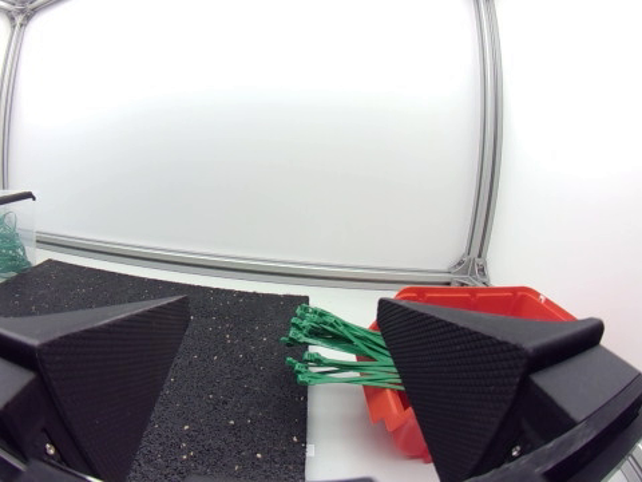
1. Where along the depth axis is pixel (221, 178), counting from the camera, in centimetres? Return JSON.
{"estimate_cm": 59.8}
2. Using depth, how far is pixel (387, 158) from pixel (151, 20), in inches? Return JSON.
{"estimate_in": 24.9}
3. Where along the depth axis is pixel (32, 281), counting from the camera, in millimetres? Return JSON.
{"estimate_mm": 381}
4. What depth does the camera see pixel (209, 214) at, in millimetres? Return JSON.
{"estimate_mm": 617}
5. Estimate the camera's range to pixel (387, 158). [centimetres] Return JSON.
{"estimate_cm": 60.3}
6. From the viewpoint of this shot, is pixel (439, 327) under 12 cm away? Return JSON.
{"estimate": true}
